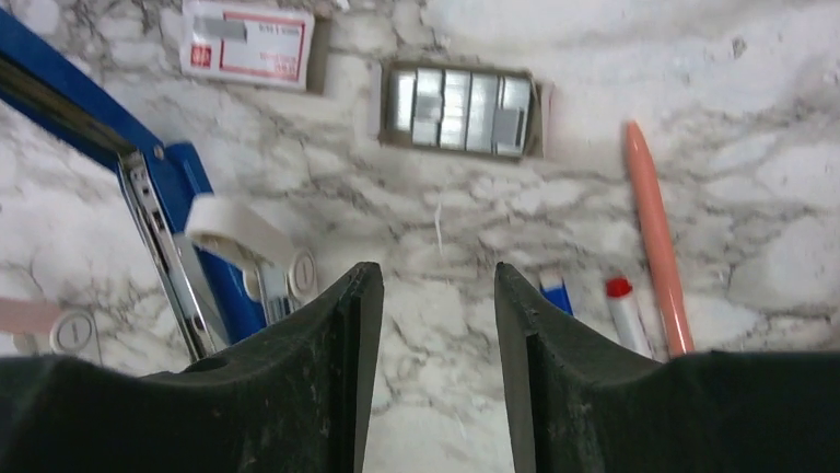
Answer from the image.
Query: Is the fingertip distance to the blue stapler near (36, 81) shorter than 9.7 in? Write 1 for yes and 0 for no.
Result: 1
